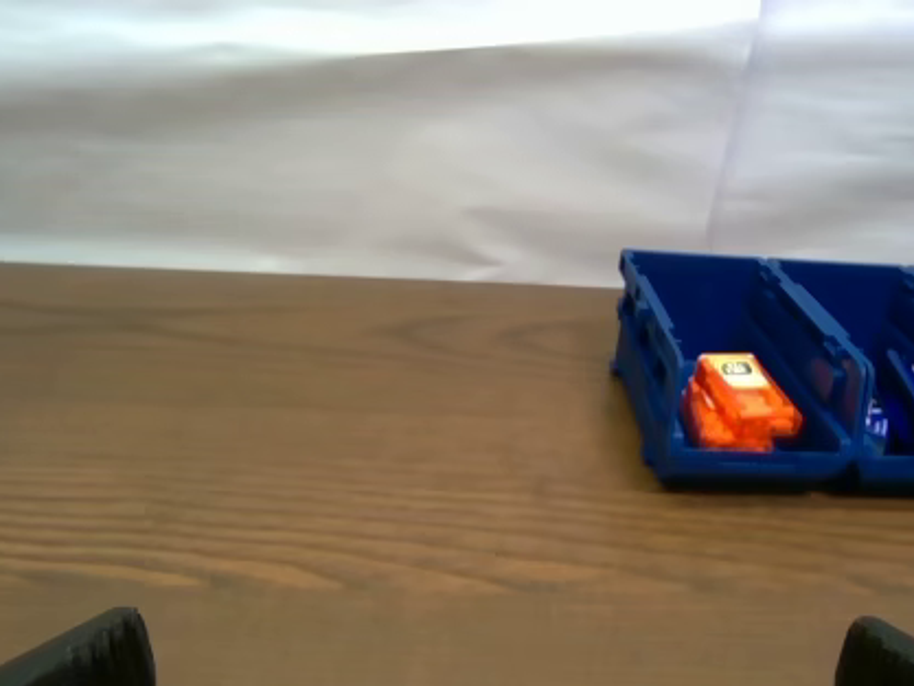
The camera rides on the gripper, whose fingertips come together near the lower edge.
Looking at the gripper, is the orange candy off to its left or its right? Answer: right
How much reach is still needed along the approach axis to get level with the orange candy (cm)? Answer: 27.2
